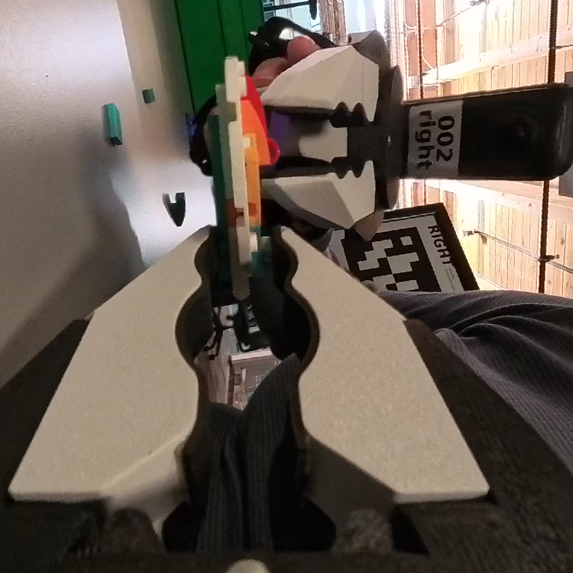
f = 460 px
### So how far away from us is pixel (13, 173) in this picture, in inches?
4.2 inches.

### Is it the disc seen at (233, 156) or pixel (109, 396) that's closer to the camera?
Pixel (109, 396).

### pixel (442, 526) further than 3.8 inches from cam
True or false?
False.

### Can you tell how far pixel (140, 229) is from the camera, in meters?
0.221 meters.

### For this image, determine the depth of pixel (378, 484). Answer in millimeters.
67 millimeters.

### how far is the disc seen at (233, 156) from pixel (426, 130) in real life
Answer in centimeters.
18.8 centimeters.

